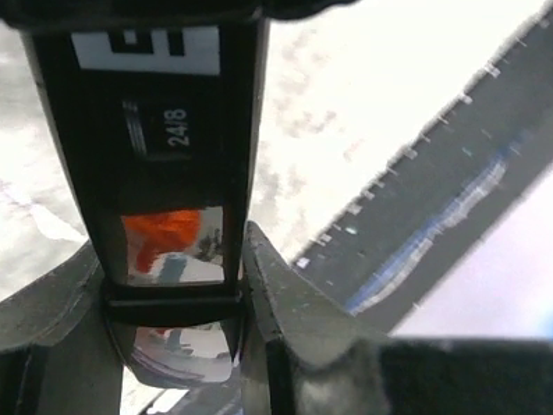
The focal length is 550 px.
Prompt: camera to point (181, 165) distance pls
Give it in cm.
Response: The range from the camera to point (181, 165) is 7.6 cm.

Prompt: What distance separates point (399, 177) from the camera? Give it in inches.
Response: Seen from the camera, point (399, 177) lies at a depth of 11.7 in.

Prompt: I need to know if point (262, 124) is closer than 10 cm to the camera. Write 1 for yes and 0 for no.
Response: 0

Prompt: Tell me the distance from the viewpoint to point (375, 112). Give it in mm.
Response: In this image, the depth of point (375, 112) is roughly 262 mm.

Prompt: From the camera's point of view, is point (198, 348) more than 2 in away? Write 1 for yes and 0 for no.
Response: 1

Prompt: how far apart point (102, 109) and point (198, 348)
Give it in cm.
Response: A straight line from point (102, 109) to point (198, 348) would be 6.4 cm long.

